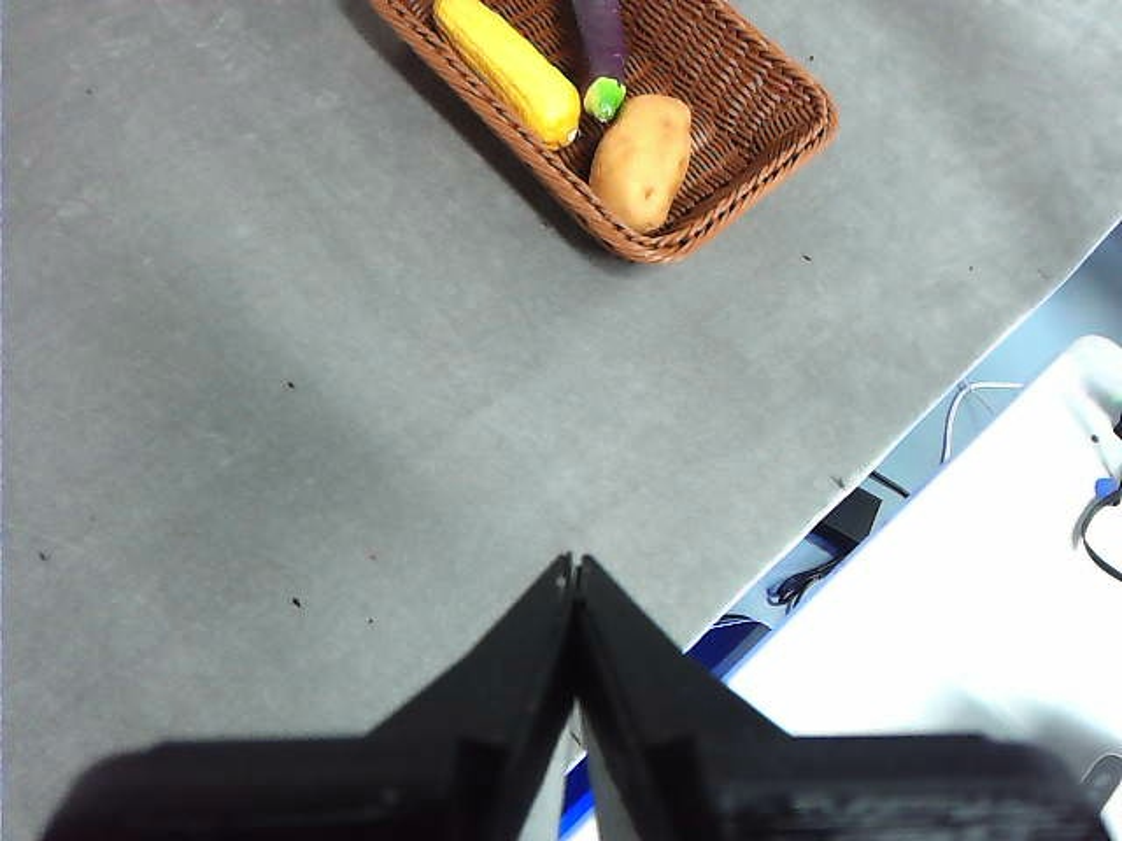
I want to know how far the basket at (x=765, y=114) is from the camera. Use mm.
~526 millimeters
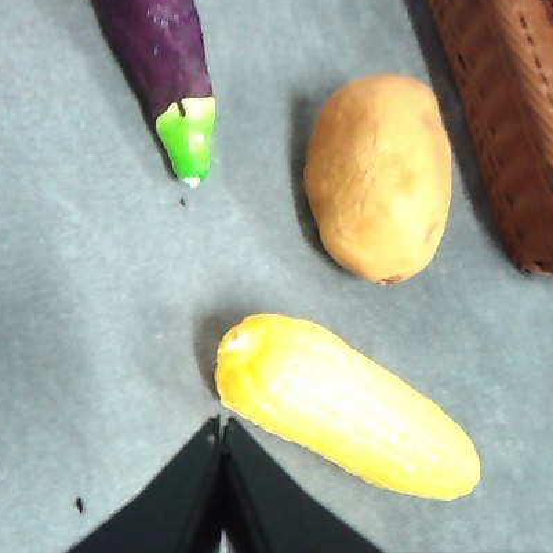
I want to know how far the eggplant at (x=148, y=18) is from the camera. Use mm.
~236 millimeters
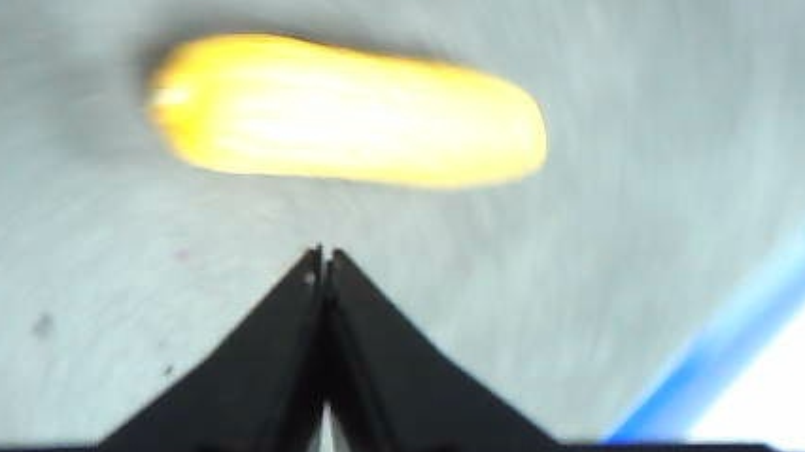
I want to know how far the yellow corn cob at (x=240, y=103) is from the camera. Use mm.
~238 millimeters
